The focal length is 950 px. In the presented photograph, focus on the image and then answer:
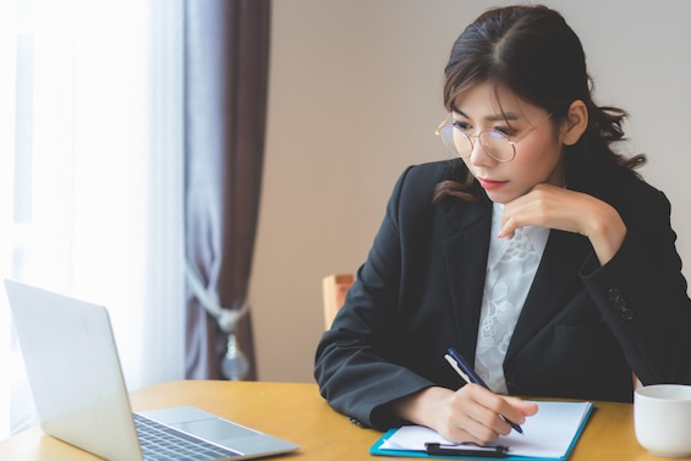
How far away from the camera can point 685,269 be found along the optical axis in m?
3.49

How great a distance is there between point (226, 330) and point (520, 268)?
1603 millimetres

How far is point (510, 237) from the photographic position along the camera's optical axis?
1.63 metres

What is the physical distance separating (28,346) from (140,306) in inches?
58.0

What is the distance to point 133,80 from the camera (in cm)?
268

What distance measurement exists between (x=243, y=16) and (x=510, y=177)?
175 cm

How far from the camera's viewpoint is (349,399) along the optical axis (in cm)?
140

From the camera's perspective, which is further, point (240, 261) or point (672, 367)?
point (240, 261)

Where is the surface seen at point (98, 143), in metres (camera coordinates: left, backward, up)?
(0.65, -2.50, 0.23)

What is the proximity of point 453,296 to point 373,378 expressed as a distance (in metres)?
0.28

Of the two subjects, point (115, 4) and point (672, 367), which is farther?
point (115, 4)

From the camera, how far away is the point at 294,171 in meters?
3.58

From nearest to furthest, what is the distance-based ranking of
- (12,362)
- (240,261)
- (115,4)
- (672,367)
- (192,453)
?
1. (192,453)
2. (672,367)
3. (12,362)
4. (115,4)
5. (240,261)

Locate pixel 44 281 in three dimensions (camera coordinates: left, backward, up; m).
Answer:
(0.71, -2.26, -0.12)

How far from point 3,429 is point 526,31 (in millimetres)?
1379

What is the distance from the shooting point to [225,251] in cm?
301

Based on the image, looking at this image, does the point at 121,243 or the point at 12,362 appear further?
the point at 121,243

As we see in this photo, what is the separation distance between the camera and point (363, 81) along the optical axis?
3.68m

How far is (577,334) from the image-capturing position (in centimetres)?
159

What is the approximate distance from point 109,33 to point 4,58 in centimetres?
50

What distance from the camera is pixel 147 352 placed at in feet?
9.21

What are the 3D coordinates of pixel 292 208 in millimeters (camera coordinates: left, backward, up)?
(198, -3580, 83)

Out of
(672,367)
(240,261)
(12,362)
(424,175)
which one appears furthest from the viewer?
(240,261)
